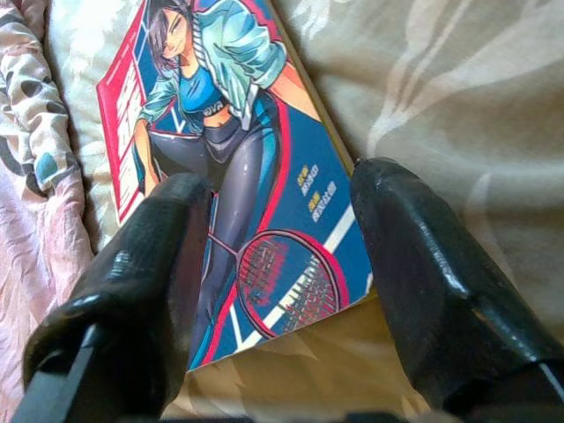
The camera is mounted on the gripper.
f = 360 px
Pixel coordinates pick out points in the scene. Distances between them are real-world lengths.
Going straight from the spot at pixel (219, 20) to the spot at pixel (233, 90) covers 4.2 cm.
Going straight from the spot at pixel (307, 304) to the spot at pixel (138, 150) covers 15.4 cm.
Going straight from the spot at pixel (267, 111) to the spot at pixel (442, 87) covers 6.7 cm.
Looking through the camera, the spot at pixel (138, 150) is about 22.0 cm away.
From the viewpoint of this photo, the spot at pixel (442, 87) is 10.5 cm away.
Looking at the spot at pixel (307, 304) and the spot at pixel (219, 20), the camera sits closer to the spot at pixel (307, 304).
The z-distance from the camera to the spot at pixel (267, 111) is 14.4 cm.
